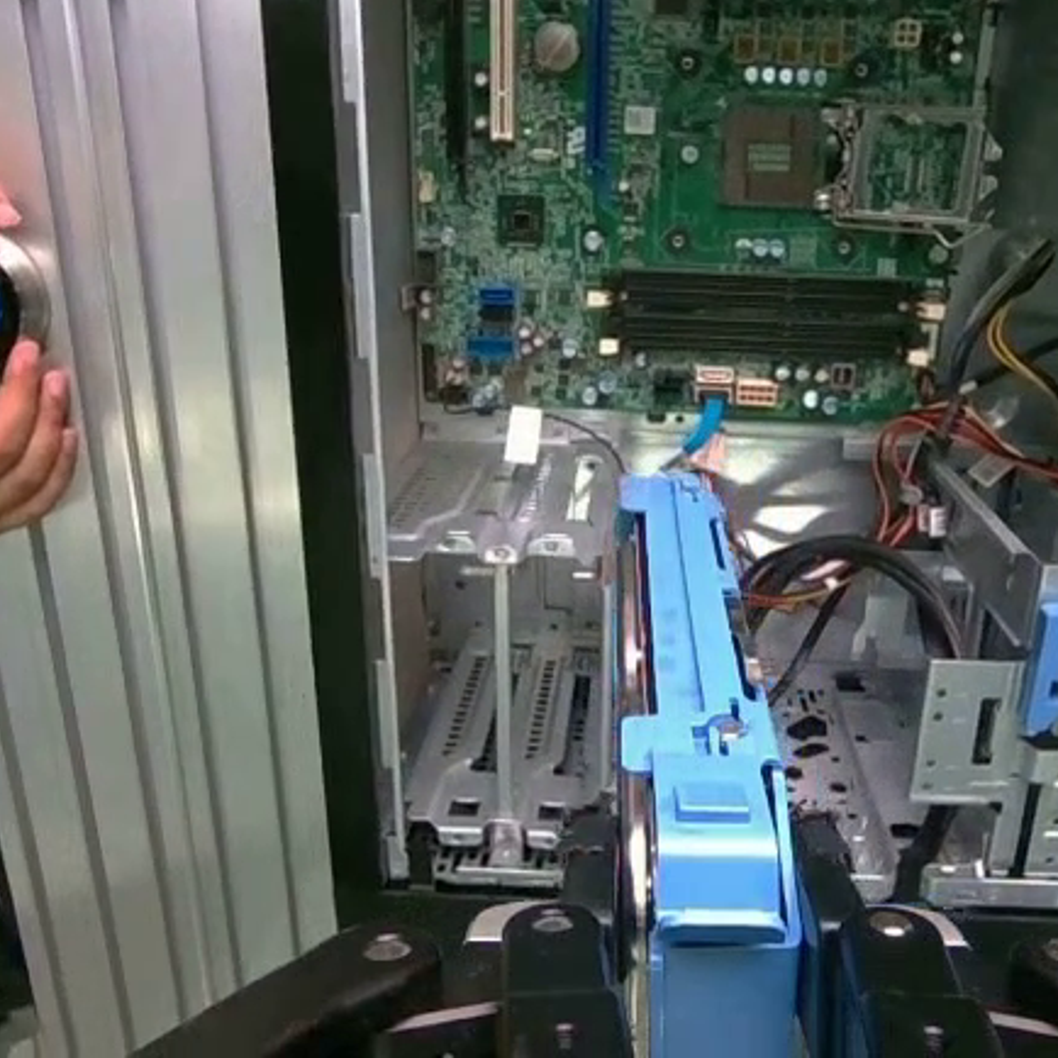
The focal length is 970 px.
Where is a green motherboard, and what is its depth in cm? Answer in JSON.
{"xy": [705, 154], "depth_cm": 42.7}
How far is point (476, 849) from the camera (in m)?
0.378
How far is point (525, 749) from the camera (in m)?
0.424
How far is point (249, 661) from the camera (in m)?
0.538
